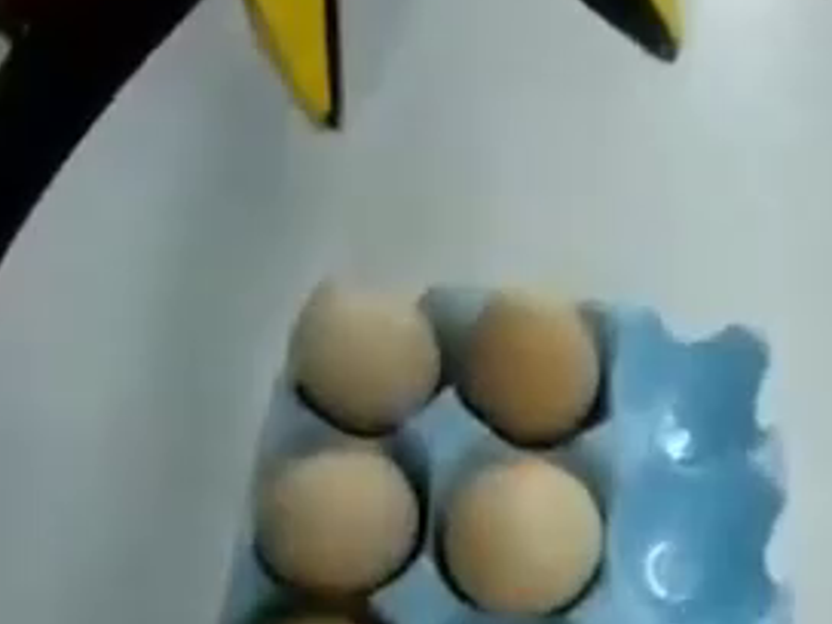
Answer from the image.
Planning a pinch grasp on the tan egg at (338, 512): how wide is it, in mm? about 39 millimetres
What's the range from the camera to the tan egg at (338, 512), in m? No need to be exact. about 0.14 metres
